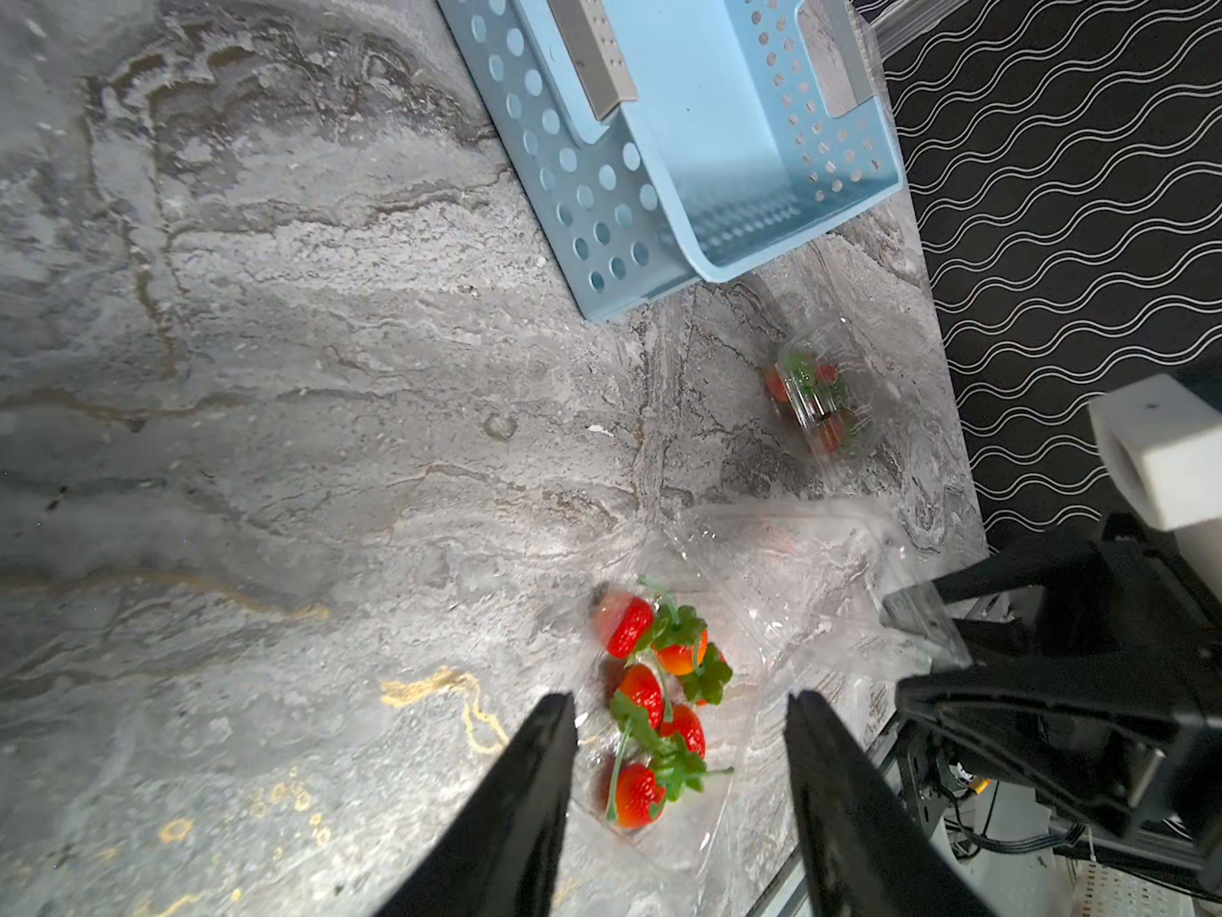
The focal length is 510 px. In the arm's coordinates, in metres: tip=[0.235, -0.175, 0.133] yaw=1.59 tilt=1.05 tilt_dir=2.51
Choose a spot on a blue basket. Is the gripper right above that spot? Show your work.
Blue basket: at (644, 224)
Going straight down, the gripper lands at: (424, 671)
Error right in the image ~ 0.031 m
Error up in the image ~ 0.149 m
Image right, in the arm's axes = (cos(yaw), sin(yaw)) = (cos(1.59), sin(1.59)) = (-0.019, 1.000)
Image up, in the arm's axes = (-sin(yaw), cos(yaw)) = (-1.000, -0.019)
Move = error right * image right + error up * image up = 0.031 * (-0.019, 1.000) + 0.149 * (-1.000, -0.019) = (-0.150, 0.028) m
Target = tip + move = (0.235, -0.175) + (-0.150, 0.028) = (0.085, -0.147) m
Distance to move = sqrt((-0.150)**2 + 0.028**2) = 0.153 m
Lined up (within 0.02 m)? 0.153 >= 0.02, so no
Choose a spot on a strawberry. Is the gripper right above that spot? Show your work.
Strawberry: at (638, 616)
Going straight down, the gripper lands at: (424, 671)
Error right in the image ~ 0.085 m
Error up in the image ~ 0.015 m
Image right, in the arm's axes = (cos(yaw), sin(yaw)) = (cos(1.59), sin(1.59)) = (-0.019, 1.000)
Image up, in the arm's axes = (-sin(yaw), cos(yaw)) = (-1.000, -0.019)
Move = error right * image right + error up * image up = 0.085 * (-0.019, 1.000) + 0.015 * (-1.000, -0.019) = (-0.017, 0.085) m
Target = tip + move = (0.235, -0.175) + (-0.017, 0.085) = (0.218, -0.090) m
Distance to move = sqrt((-0.017)**2 + 0.085**2) = 0.087 m
Lined up (within 0.02 m)? 0.087 >= 0.02, so no
